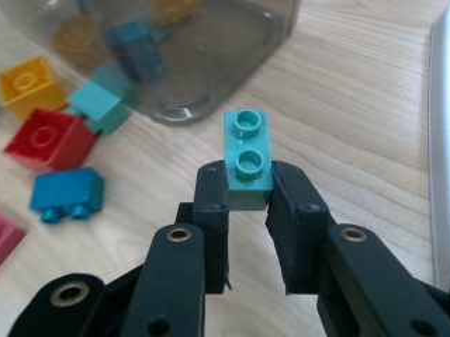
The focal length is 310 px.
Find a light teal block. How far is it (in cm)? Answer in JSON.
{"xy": [246, 149], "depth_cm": 10.0}
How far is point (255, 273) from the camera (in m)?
0.137
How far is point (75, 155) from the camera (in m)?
0.168
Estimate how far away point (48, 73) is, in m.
0.187
